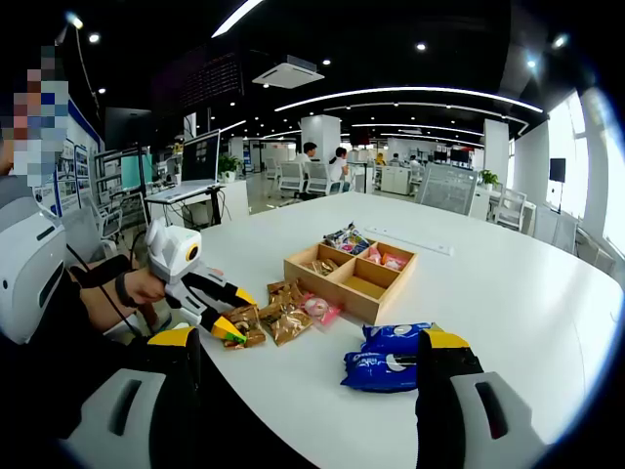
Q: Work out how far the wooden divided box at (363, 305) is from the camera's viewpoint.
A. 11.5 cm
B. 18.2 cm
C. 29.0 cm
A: C
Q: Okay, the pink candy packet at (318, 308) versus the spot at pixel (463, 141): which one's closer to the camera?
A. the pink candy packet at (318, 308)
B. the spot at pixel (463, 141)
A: A
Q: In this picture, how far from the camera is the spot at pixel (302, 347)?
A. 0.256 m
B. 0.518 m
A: A
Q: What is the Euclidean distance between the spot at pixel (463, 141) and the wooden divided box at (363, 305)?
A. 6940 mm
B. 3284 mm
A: A
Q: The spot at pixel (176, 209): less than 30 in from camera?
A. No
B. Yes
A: A
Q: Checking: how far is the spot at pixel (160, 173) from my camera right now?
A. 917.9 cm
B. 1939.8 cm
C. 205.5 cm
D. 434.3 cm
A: D
